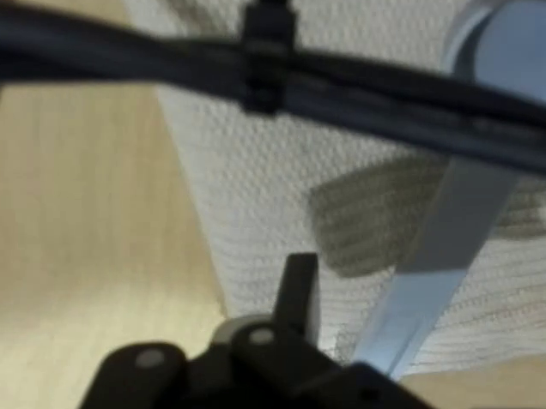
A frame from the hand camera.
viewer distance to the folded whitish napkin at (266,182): 17.0 centimeters
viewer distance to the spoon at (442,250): 17.3 centimeters
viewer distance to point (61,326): 21.6 centimeters
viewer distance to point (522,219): 17.7 centimeters
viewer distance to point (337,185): 17.0 centimeters
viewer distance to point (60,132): 17.1 centimeters
